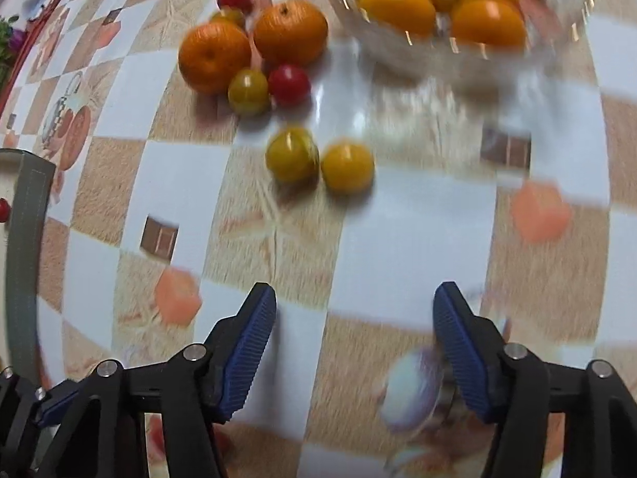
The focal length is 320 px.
Operator: In screen terms, is the red tomato @ column 288, row 80 up or down from the yellow tomato @ column 348, row 166? Answer in JSON.
Robot: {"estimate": "up"}
Operator: Would the yellow tomato @ column 348, row 166 be too wide for fingers opened to 9 mm? Answer in JSON.
Robot: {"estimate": true}
